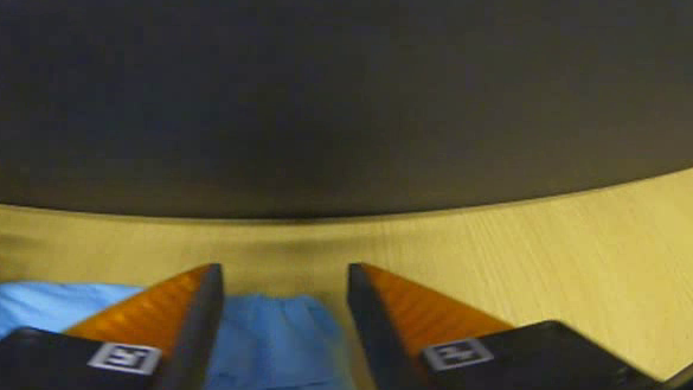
Which one is deeper in the image, the black cloth wall at column 276, row 64 or the surface at column 66, row 260? Format: JSON

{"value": "surface at column 66, row 260"}

Which one is deeper in the image, the surface at column 184, row 238 or the surface at column 84, row 13? Format: JSON

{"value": "surface at column 184, row 238"}

Which one is deeper in the image, the surface at column 68, row 215 or the surface at column 361, row 152? Format: JSON

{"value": "surface at column 68, row 215"}

Which one is deeper in the image, the surface at column 293, row 119 or the surface at column 89, row 272? Format: JSON

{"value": "surface at column 89, row 272"}

How far is the black cloth wall at column 276, row 64 to the surface at column 66, row 260, in metres? Format: JSON

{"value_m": 0.290}

How far is the surface at column 84, row 13 away from the surface at column 184, row 238, in metres? Format: JSON

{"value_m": 0.233}

how far apart the surface at column 361, row 152 and the surface at column 68, row 215
Use metres. Format: JSON

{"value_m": 0.319}

